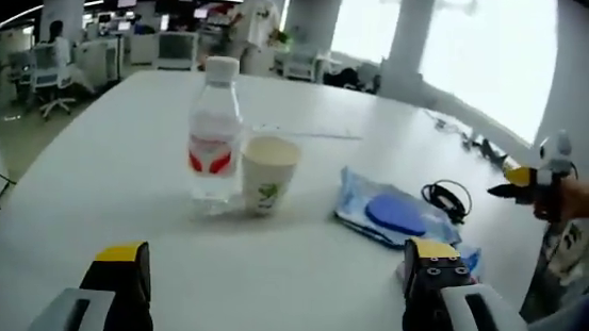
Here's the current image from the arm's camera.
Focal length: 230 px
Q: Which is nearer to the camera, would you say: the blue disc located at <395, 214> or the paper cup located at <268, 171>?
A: The paper cup is closer.
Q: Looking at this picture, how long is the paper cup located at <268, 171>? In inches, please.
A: around 3.9 inches
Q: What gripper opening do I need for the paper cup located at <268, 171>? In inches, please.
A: Around 2.3 inches, I'd say.
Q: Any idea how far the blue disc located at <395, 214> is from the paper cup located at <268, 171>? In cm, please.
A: About 21.1 centimeters apart.
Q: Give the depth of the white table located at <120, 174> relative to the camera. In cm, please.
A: 28.4 centimeters from the camera.
